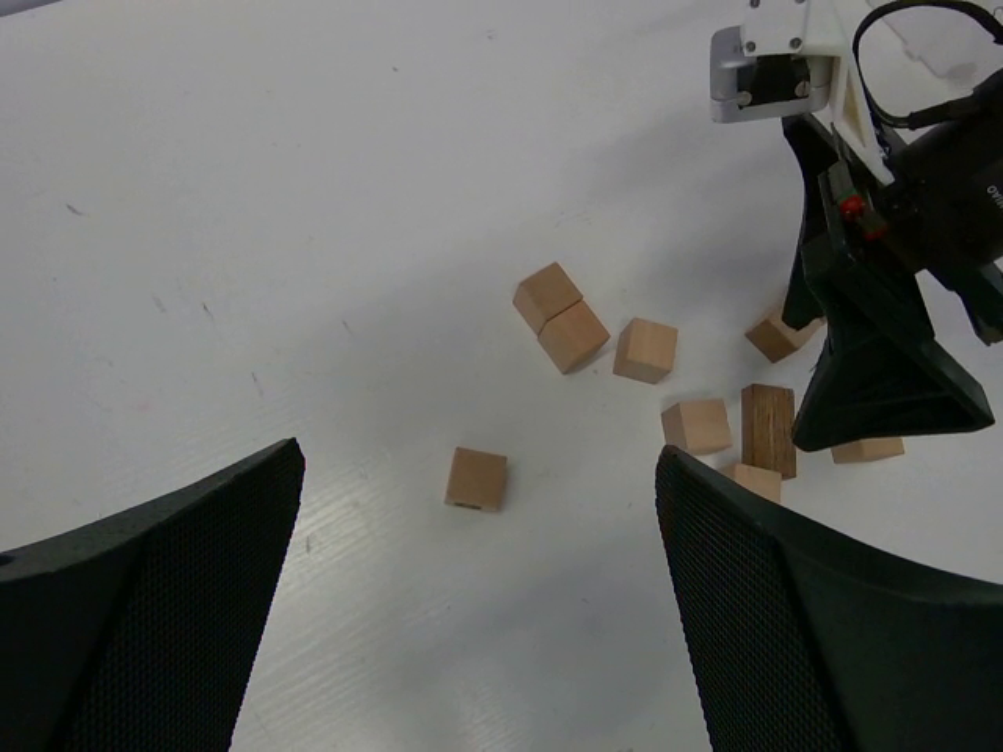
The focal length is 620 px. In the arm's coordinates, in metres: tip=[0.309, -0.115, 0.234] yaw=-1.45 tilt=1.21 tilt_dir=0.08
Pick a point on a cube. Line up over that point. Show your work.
Cube: pixel (646, 348)
Going straight down, the gripper lands at: (444, 532)
Gap right in the image ~ 0.119 m
Gap up in the image ~ 0.111 m
Image right, in the arm's axes = (cos(yaw), sin(yaw)) = (cos(-1.45), sin(-1.45)) = (0.121, -0.993)
Image up, in the arm's axes = (-sin(yaw), cos(yaw)) = (0.993, 0.121)
Move = gap right * image right + gap up * image up = 0.119 * (0.121, -0.993) + 0.111 * (0.993, 0.121) = (0.125, -0.105) m
New position = tip + move = (0.309, -0.115) + (0.125, -0.105) = (0.434, -0.220) m
Length of the move = sqrt(0.125**2 + (-0.105)**2) = 0.163 m
Lined up already (within 0.02 m)? 0.163 >= 0.02, so no
